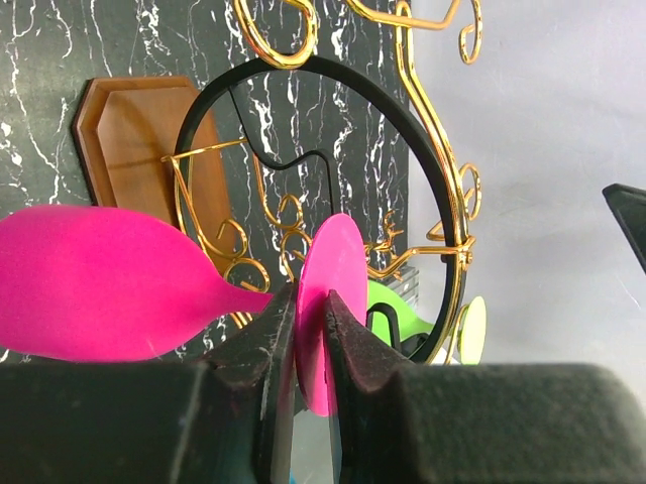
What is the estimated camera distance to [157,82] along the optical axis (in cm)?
36.1

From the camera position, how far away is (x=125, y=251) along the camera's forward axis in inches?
6.90

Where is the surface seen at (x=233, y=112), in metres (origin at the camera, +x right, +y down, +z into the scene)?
(-0.092, -0.149, 0.443)

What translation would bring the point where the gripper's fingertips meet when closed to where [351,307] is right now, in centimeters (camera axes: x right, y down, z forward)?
(1.7, 0.7, 1.7)

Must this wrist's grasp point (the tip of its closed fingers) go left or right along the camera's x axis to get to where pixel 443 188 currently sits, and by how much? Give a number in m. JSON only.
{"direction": "right", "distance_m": 0.072}

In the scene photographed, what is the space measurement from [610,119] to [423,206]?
13.46 inches

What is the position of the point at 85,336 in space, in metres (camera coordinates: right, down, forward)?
(-0.097, 0.039, 0.165)

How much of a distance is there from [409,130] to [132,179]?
0.249 meters

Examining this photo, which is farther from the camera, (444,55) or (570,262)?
(444,55)

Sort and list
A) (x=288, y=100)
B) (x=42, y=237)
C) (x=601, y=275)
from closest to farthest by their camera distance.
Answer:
(x=42, y=237) < (x=288, y=100) < (x=601, y=275)

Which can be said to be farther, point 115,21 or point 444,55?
point 444,55

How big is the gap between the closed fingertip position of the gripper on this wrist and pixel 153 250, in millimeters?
79

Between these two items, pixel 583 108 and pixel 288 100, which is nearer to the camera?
pixel 288 100

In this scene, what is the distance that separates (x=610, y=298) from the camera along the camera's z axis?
0.667 metres

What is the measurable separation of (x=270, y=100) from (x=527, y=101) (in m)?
0.464

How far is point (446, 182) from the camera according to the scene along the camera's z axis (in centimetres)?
21.8

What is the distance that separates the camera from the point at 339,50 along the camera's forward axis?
57.6 cm

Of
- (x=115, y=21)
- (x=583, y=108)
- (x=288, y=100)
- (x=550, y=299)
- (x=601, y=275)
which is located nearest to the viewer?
(x=115, y=21)

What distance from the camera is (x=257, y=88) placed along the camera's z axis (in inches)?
18.34

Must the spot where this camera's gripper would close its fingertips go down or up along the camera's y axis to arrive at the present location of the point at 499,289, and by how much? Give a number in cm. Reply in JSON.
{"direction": "down", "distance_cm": 7.1}

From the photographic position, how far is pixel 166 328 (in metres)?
0.168

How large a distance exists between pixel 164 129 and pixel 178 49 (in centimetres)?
8.4

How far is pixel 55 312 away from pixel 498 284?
2.554 feet

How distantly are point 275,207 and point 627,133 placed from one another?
549 mm

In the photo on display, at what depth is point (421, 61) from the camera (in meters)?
0.766

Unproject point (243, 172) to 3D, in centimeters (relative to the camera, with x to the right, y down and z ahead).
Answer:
(-8.5, -8.5, 46.7)

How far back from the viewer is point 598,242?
2.155 ft
